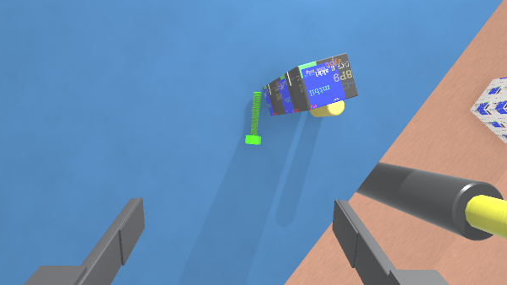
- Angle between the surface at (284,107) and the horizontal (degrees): 90
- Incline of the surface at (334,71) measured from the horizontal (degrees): 0
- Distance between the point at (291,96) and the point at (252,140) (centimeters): 12
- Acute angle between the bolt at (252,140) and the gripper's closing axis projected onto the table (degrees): 85
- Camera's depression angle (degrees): 80
